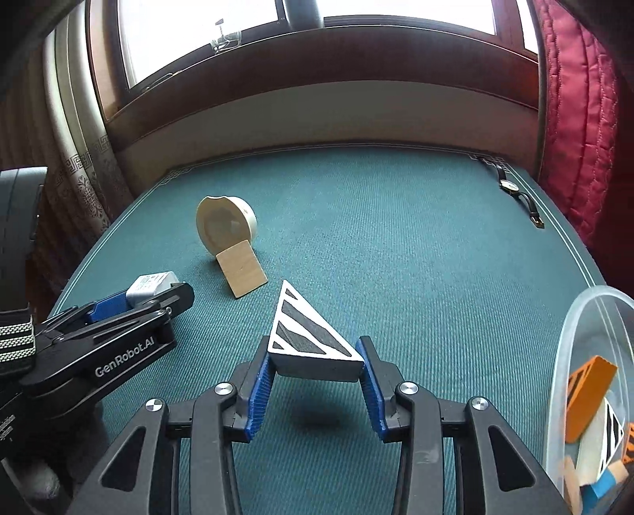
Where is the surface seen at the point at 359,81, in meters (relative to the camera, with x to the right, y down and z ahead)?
(0.073, -0.343, 0.320)

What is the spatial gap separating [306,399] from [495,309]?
148 millimetres

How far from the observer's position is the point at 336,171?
317mm

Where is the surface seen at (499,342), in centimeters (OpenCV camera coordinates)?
(12.5, 4.4, 13.0)

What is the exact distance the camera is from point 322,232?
0.751 feet

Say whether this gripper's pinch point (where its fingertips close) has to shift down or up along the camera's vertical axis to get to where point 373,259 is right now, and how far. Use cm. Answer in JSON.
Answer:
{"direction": "up", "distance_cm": 5.2}

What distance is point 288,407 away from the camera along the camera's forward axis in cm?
12.8

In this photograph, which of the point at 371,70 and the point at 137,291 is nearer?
the point at 137,291

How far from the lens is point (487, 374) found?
0.119 m

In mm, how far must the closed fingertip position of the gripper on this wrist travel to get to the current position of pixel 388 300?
66

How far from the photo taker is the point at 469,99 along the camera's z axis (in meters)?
0.289

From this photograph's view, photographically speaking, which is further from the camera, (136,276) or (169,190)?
(169,190)

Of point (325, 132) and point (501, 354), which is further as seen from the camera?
point (325, 132)

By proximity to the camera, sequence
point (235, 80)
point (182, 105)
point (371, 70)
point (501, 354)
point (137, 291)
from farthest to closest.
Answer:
point (182, 105) > point (235, 80) > point (371, 70) > point (137, 291) > point (501, 354)

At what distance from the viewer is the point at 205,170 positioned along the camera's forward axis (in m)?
0.419

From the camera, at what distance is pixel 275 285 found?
0.192m

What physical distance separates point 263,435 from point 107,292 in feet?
0.865

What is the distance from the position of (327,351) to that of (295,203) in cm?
21.1

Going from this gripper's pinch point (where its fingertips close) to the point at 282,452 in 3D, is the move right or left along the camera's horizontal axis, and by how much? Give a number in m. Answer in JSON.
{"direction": "left", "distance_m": 0.021}

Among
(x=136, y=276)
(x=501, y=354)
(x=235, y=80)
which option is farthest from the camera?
(x=235, y=80)

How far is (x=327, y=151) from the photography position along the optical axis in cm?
38.2

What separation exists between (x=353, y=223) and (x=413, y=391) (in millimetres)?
184

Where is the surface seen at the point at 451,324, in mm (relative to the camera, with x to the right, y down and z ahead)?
(91, 31, 148)

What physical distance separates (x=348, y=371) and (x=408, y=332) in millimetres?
68

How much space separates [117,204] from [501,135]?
3.221 feet

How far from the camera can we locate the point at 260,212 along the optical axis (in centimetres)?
27.0

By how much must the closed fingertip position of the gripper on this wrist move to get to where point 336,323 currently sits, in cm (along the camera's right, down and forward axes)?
(1.1, -0.6, 3.3)
